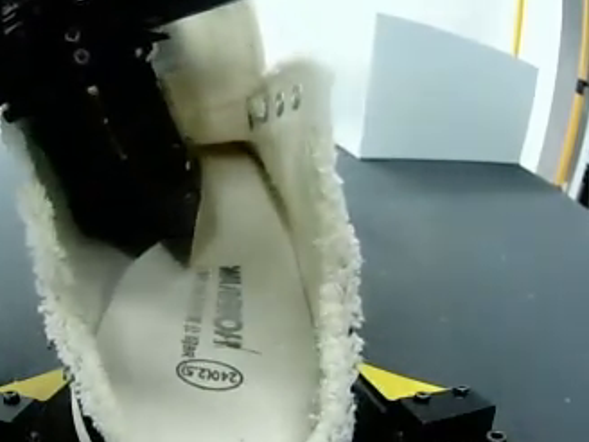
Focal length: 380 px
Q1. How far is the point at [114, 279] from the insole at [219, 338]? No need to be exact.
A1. ~5 centimetres.

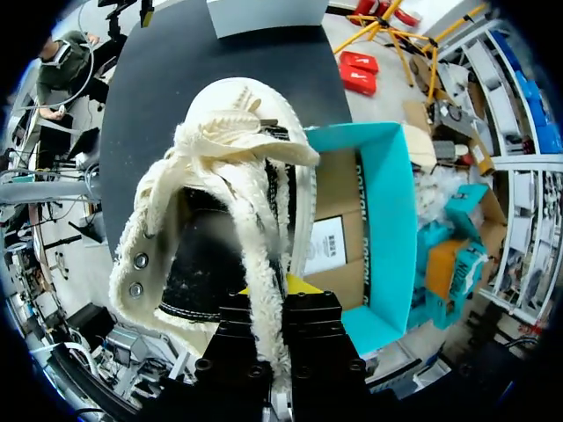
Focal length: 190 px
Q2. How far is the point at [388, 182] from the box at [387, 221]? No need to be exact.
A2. ~7 centimetres.

